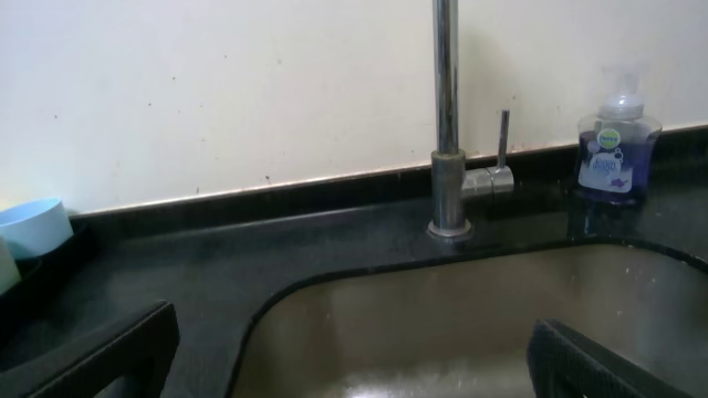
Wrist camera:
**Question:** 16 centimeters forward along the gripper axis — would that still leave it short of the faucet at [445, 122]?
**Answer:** yes

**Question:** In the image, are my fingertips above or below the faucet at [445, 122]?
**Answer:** below

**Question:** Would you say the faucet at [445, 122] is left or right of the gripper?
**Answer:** right

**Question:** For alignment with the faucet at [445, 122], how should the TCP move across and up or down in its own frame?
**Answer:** 9.1 centimeters right; 2.9 centimeters down

